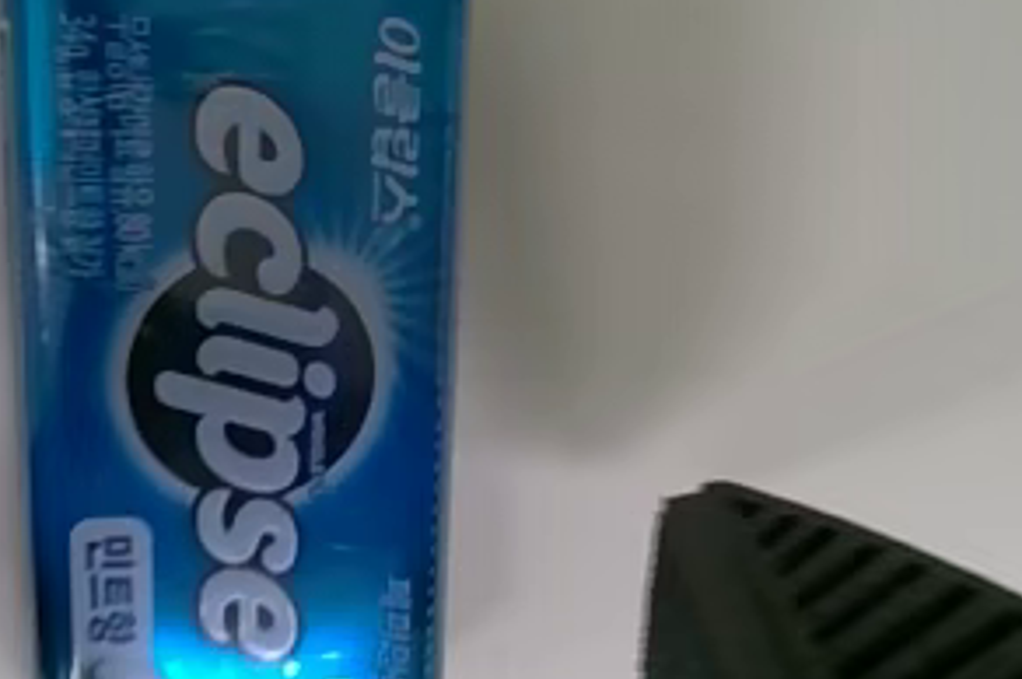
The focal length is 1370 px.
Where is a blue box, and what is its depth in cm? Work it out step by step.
Pixel: (229, 113)
Endpoints: (22, 378), (449, 378)
Apparent size = 449 − 22 = 427 px
Physical size ≈ 3.5 cm
Distance = focal length × physical size / apparent size = 1370 × 3.5 / 427 = 11.2 cm
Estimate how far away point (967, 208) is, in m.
0.136
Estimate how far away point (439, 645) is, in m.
0.123
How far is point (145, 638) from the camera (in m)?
0.116
